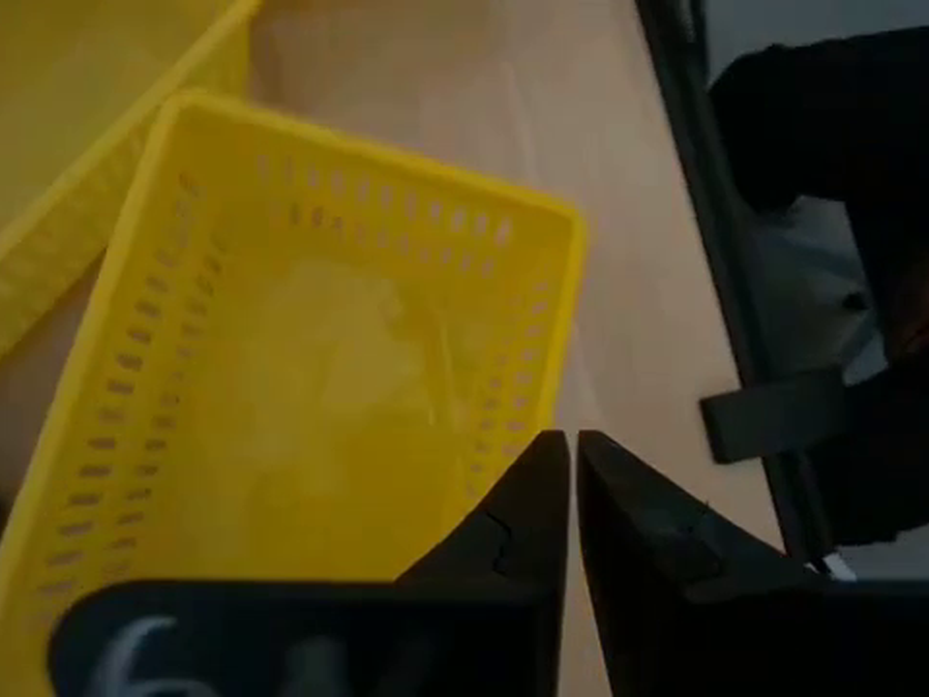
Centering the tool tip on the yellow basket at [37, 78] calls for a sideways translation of 170 millimeters left.
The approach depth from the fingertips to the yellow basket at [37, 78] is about 126 millimeters.
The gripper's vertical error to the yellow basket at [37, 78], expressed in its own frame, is 71 millimeters up.
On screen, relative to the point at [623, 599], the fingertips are higher.
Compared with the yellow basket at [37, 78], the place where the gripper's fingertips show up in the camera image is lower.
